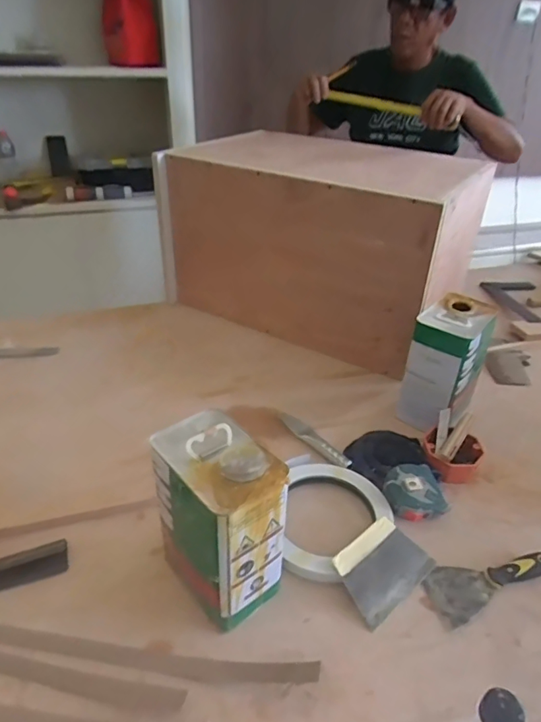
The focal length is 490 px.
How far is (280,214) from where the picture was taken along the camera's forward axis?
1.060 metres

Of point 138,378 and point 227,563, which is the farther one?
point 138,378

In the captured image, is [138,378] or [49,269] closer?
[138,378]

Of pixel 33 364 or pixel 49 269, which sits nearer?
pixel 33 364

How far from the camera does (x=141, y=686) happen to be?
1.874 ft

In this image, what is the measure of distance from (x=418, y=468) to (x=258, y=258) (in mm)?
600

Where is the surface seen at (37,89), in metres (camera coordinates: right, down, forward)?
(-0.899, -1.047, 1.884)

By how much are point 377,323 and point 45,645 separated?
83.3 centimetres

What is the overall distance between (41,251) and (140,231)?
1.239ft

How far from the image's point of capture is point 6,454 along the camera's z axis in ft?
2.956

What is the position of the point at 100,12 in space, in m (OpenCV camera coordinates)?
(-0.639, -1.312, 1.840)

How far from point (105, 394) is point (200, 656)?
0.580 meters

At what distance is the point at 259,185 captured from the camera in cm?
106.5

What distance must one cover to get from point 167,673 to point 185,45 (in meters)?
1.971

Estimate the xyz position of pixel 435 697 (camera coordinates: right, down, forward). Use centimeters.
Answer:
(19.2, 39.3, 57.1)

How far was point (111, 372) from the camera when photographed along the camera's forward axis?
41.98 inches

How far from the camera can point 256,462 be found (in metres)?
0.564

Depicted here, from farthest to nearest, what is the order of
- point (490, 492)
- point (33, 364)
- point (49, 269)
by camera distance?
point (49, 269) → point (33, 364) → point (490, 492)

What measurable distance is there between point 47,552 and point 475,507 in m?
0.670

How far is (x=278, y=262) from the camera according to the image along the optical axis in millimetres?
1119

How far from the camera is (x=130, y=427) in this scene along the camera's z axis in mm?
992

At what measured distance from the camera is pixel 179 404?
103.6cm

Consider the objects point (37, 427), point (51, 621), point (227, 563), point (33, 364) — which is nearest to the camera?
point (227, 563)
